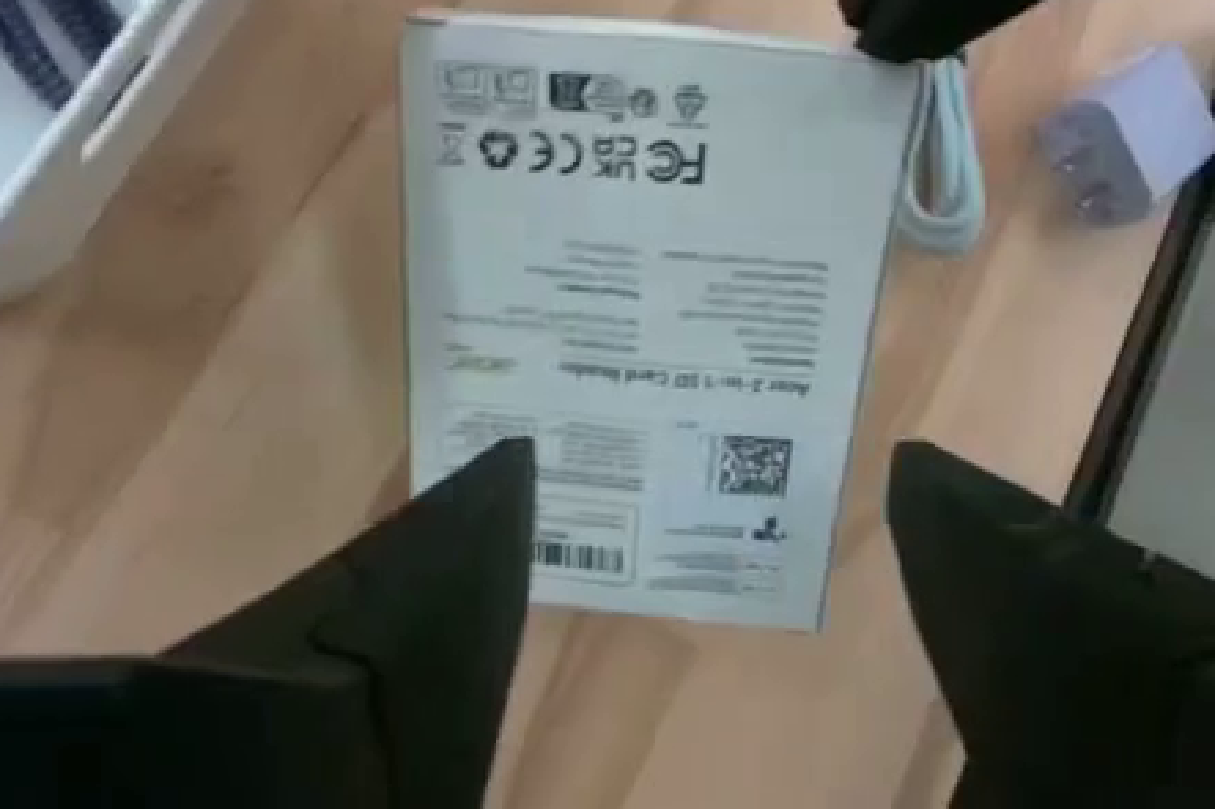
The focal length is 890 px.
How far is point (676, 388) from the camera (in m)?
0.163
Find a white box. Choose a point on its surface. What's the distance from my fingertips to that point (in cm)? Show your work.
Where the fingertips would meet: at (718, 478), depth ≈ 11.0 cm
White box: at (643, 316), depth ≈ 15.8 cm
Ahead = object depth - fingertip depth = 15.8 - 11.0 = 4.8 cm
Right of the fingertips ≈ -0.9 cm
Down from the fingertips ≈ -2.0 cm
Straight-line distance = sqrt(ahead^2 + right^2 + down^2) = sqrt(4.8^2 + (-0.9)^2 + (-2.0)^2) = 5.3 cm
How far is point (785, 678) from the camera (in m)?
0.236
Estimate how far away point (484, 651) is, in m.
0.083
